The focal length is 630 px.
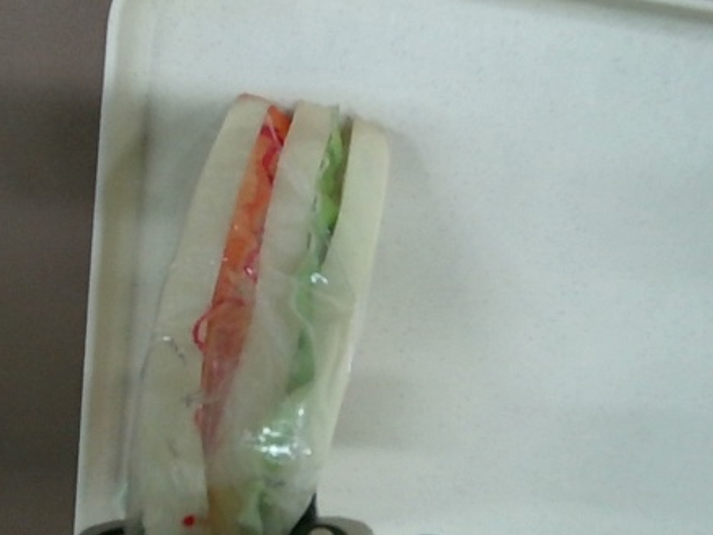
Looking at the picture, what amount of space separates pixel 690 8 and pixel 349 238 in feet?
0.438

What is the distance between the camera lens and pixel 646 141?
0.206 m

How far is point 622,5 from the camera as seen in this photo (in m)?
0.194

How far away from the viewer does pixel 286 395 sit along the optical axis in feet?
0.391

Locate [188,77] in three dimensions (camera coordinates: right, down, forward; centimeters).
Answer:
(-5.3, -6.0, 19.5)

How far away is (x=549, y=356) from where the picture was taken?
226 mm

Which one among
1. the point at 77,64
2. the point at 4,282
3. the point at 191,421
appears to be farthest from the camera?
the point at 4,282

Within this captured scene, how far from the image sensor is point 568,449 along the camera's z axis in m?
0.236

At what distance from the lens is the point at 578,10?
7.64 inches

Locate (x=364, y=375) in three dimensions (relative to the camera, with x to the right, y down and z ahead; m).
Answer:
(0.003, 0.038, 0.225)

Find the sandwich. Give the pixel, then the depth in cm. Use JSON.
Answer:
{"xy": [266, 328], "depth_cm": 12.5}

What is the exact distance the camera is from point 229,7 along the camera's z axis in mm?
190

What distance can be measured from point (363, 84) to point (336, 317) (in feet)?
0.307

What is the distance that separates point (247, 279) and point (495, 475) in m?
0.150

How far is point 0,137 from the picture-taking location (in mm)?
201

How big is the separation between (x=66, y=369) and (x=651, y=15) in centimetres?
22.9

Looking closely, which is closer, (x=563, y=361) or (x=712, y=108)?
(x=712, y=108)

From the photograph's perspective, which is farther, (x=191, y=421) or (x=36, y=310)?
(x=36, y=310)
